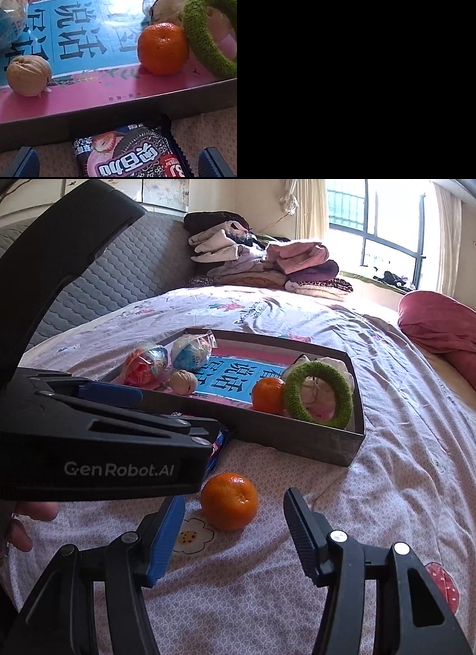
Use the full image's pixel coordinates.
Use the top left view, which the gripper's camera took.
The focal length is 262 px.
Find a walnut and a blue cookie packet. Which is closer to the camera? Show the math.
Walnut: at (29, 69), depth ≈ 17.1 cm
Blue cookie packet: at (134, 173), depth ≈ 13.2 cm
Depths: 13.2 < 17.1
Closer to the camera: blue cookie packet
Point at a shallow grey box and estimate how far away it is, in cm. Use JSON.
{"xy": [92, 126], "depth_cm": 15.9}
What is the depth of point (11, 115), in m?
0.179
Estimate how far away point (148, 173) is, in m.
0.132
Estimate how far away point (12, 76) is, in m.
0.172
